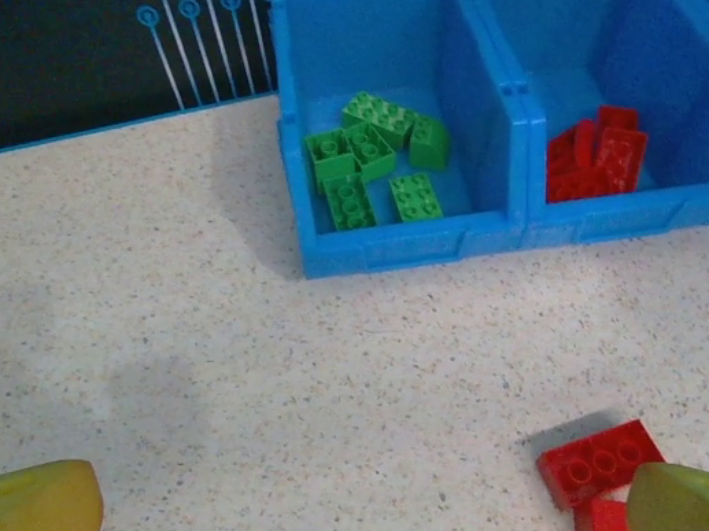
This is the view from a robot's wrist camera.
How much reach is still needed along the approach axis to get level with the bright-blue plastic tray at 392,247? 0.272 meters.
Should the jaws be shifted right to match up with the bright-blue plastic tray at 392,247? Yes.
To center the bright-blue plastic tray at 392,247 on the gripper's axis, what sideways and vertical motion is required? Right: 0.021 meters and down: 0.063 meters.
